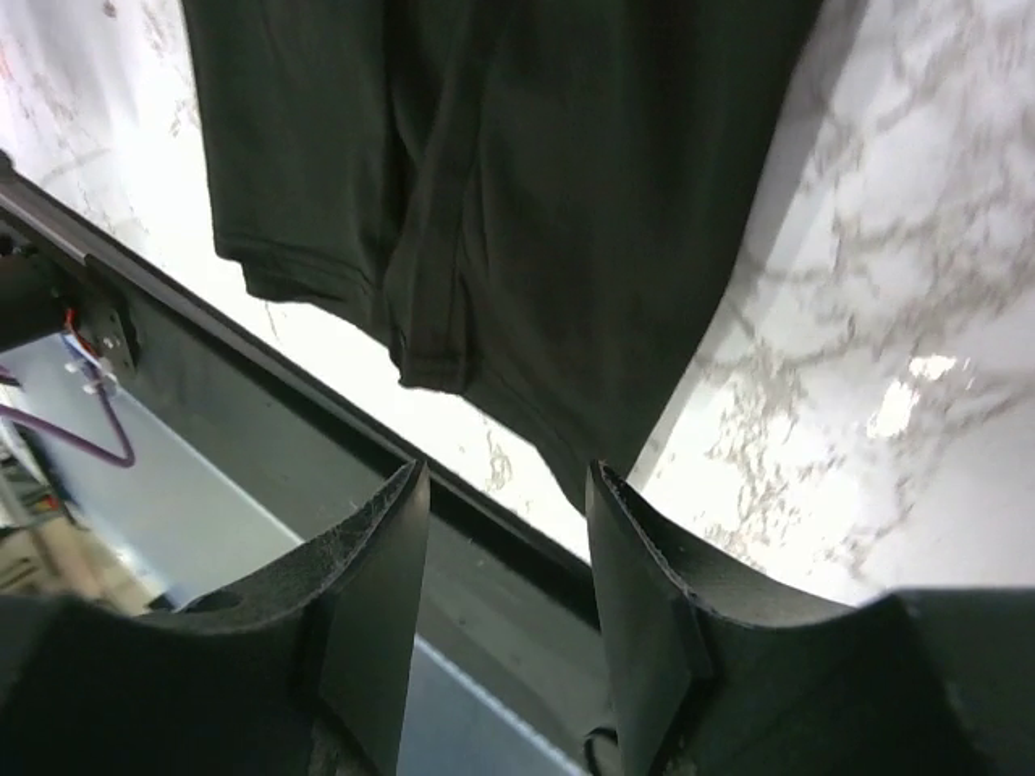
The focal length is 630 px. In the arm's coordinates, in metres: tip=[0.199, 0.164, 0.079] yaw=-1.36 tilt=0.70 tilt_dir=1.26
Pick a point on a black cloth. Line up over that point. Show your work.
Black cloth: pixel (508, 185)
Spot straight below the gripper: (620, 379)
Offset right in the picture ≈ -0.037 m
Offset up in the picture ≈ 0.053 m
Picture right, in the arm's axes = (cos(yaw), sin(yaw)) = (cos(-1.36), sin(-1.36)) = (0.209, -0.978)
Picture up, in the arm's axes = (-sin(yaw), cos(yaw)) = (0.978, 0.209)
Move = offset right * picture right + offset up * picture up = -0.037 * (0.209, -0.978) + 0.053 * (0.978, 0.209) = (0.044, 0.047) m
New position = tip + move = (0.199, 0.164) + (0.044, 0.047) = (0.243, 0.211) m
Distance to move = sqrt(0.044^2 + 0.047^2) = 0.064 m
Lined up before moving (within 0.02 m)? 0.064 >= 0.02, so no
